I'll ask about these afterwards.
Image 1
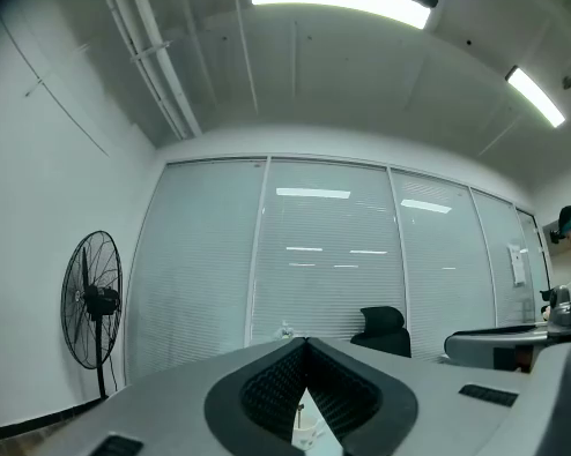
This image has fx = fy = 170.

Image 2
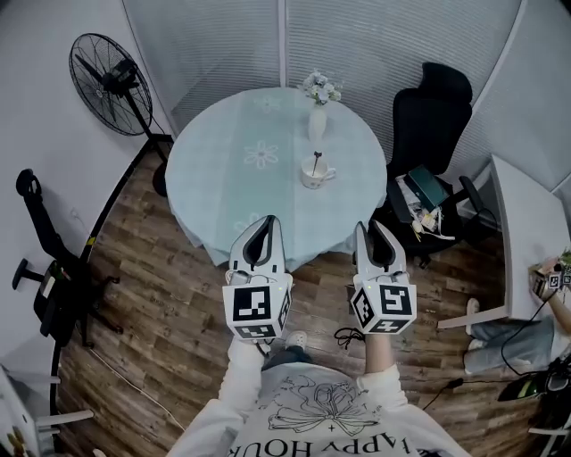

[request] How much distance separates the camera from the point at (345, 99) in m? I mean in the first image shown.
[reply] Approximately 1.92 metres.
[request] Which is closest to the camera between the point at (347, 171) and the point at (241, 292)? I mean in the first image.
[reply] The point at (241, 292).
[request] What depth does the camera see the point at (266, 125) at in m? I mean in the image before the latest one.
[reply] Approximately 1.75 metres.
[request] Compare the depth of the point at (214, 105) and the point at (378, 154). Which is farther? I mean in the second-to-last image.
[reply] The point at (214, 105).
